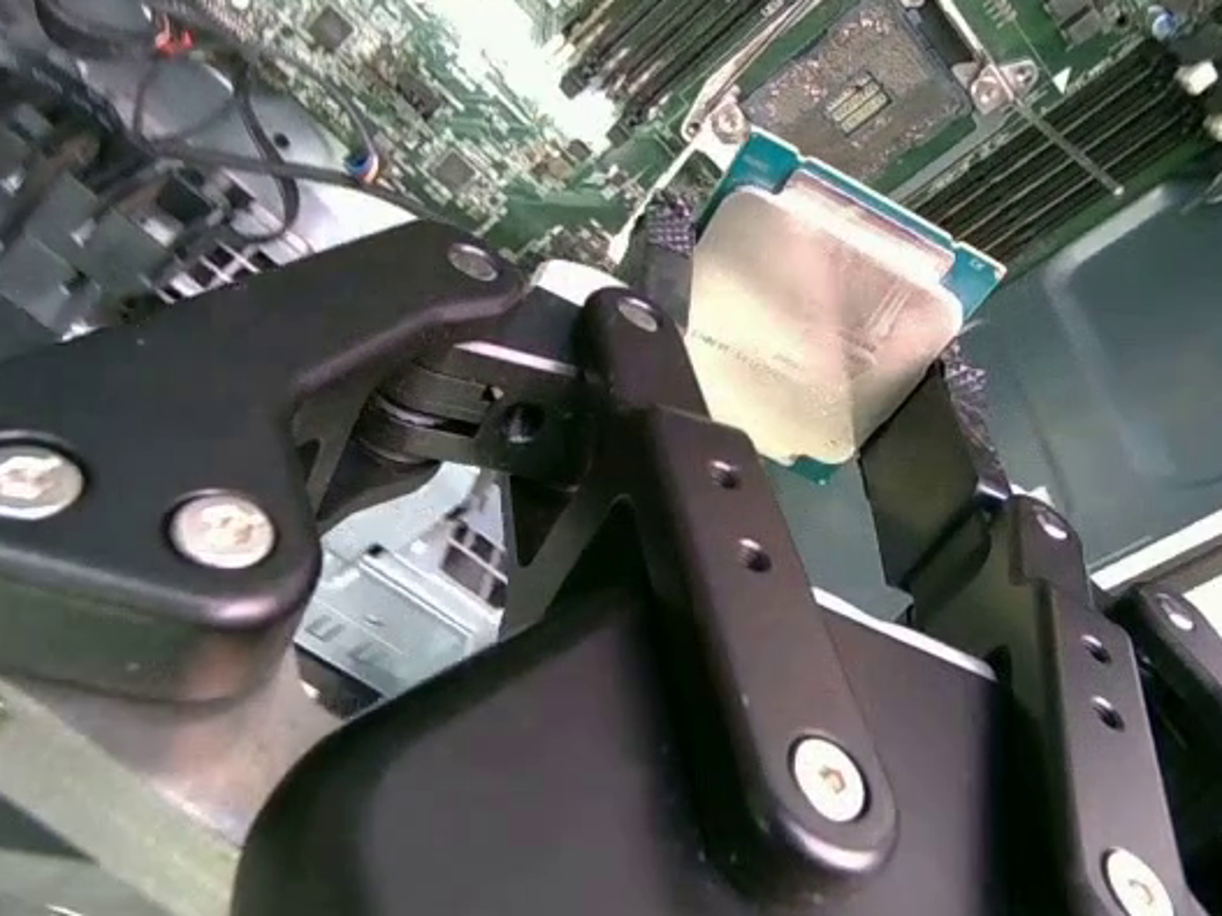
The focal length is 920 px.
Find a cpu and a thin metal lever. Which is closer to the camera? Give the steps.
Cpu: at (824, 321), depth ~ 14.4 cm
Thin metal lever: at (1090, 168), depth ~ 31.3 cm
Compare the depths: 14.4 < 31.3
Closer to the camera: cpu
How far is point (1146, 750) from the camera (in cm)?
8.3
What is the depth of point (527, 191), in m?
0.327
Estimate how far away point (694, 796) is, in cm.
6.3
